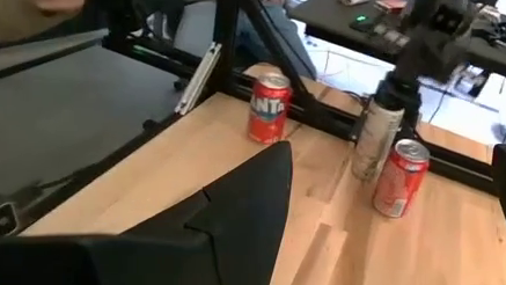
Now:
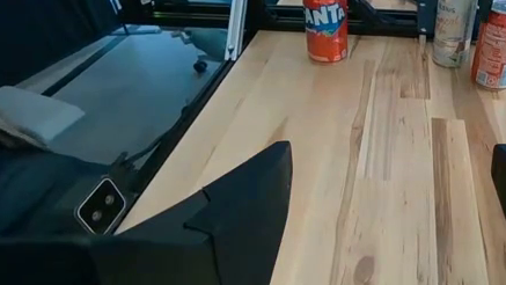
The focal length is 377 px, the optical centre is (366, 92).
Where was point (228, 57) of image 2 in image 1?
[178, 110]
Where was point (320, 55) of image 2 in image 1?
[254, 134]
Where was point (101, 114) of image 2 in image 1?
[66, 101]
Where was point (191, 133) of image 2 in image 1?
[111, 174]
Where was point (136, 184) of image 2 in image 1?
[35, 211]
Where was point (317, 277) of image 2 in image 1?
out of view
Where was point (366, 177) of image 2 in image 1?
hidden
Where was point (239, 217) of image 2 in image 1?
on the gripper
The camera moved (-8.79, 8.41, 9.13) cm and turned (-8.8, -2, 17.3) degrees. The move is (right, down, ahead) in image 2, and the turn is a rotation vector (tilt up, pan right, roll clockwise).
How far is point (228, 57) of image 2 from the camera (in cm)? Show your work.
In image 1: (178, 110)
Lens distortion: small
Without the rotation = (178, 110) rotated by (8.8, 2, -17.3) degrees = (200, 105)
Parallax in y = 105 - 57 = 48 px
Pixels from centre = 105 - 92 = 13 px
Depth = (focal length * move down - pixels from centre * move ahead) / parallax = (377 * 8.41 - 13 * 9.13) / 48 = (3170.57 - 118.69) / 48 = 3051.88 / 48 = 63.6 cm
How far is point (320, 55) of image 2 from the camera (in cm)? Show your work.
In image 1: (254, 134)
Lens distortion: small
Without the rotation = (254, 134) rotated by (8.8, 2, -17.3) degrees = (278, 105)
Parallax in y = 105 - 55 = 50 px
Pixels from centre = 105 - 92 = 13 px
Depth = (focal length * move down - pixels from centre * move ahead) / parallax = (377 * 8.41 - 13 * 9.13) / 50 = (3170.57 - 118.69) / 50 = 3051.88 / 50 = 61.0 cm
